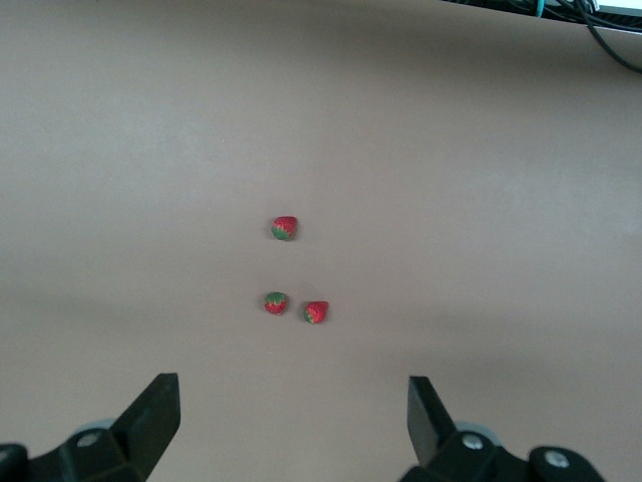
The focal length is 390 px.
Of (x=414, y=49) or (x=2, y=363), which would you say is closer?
(x=414, y=49)

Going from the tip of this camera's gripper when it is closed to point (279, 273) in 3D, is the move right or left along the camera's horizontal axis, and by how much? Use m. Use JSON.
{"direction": "left", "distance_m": 0.055}

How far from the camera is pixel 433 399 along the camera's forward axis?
0.420 ft

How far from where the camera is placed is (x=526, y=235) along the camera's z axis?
577 mm

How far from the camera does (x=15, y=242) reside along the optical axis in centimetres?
57.7

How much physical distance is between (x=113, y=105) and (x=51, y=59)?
4.30 inches

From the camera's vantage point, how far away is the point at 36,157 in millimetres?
567

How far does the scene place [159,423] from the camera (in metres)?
0.13

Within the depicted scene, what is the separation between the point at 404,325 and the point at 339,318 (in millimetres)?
100

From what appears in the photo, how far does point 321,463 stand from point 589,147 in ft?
2.06

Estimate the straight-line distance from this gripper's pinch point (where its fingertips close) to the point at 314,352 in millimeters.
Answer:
443

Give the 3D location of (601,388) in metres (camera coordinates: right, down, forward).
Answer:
(0.430, 0.225, 0.595)

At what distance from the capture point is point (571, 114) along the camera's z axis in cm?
56.3

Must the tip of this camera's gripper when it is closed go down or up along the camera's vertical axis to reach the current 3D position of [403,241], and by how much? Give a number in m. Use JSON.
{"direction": "up", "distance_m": 0.061}

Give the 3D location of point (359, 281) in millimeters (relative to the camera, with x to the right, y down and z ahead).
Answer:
(54, 59, 584)

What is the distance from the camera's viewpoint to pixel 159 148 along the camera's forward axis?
56.6cm

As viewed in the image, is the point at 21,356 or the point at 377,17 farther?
the point at 21,356

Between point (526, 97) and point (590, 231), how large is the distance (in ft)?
0.72

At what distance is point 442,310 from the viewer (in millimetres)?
587

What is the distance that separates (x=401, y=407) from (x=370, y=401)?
0.161 ft

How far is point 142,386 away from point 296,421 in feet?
0.80

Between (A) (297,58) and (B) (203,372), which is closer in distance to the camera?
(A) (297,58)

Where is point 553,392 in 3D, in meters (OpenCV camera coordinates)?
(0.356, 0.232, 0.595)

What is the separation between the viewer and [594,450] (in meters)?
0.60

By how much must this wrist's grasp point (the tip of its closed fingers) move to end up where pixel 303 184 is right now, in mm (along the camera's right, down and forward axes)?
(-19, -145, 407)
